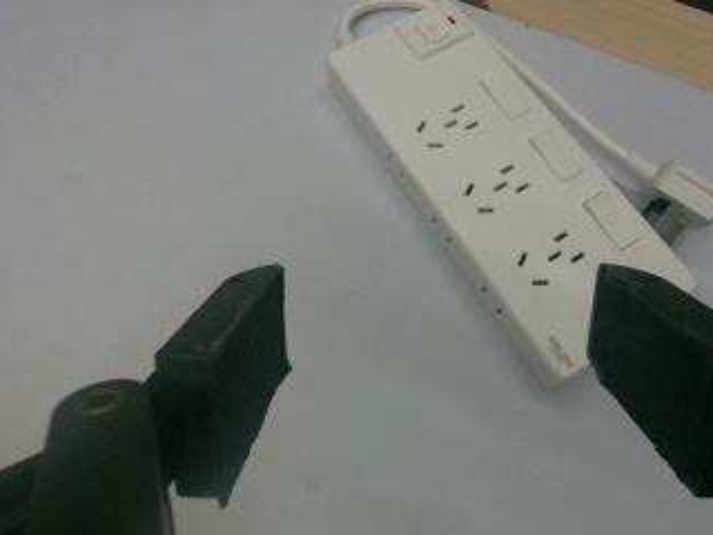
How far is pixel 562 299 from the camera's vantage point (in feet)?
0.710

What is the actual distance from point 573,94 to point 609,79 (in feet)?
0.089

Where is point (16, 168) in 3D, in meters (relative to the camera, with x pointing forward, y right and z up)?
(0.285, -0.190, 0.056)

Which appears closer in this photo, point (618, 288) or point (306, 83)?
point (618, 288)

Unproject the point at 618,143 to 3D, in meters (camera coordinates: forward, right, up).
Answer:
(0.271, 0.153, 0.072)

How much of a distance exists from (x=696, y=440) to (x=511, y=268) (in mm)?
160

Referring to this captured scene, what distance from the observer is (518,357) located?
233 mm

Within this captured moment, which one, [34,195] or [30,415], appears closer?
[30,415]

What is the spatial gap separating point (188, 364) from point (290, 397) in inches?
6.70

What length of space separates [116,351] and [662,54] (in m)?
0.390

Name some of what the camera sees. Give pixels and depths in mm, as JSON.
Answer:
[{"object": "power strip", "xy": [502, 186], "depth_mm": 239}]

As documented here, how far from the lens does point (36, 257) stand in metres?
0.265

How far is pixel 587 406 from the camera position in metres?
0.223

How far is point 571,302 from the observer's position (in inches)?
8.50

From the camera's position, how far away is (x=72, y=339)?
24.8 cm

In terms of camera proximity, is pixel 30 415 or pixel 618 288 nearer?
pixel 618 288

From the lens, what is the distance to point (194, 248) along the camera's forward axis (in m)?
0.262

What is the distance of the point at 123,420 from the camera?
63 millimetres
